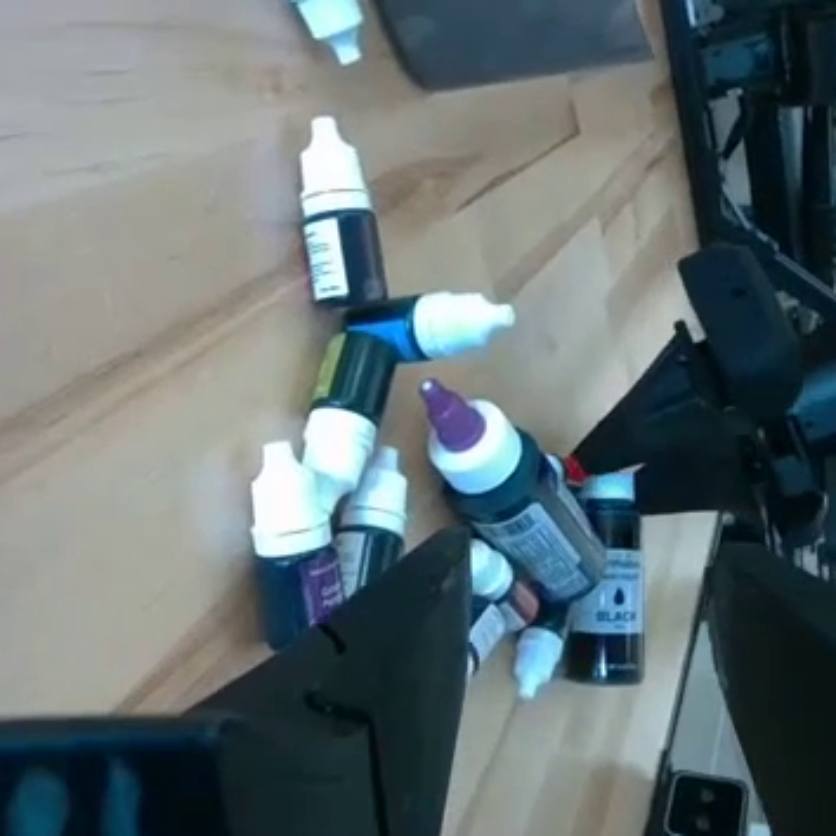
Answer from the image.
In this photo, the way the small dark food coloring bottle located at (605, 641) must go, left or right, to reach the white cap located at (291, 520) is left.
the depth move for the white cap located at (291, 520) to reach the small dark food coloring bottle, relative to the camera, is farther
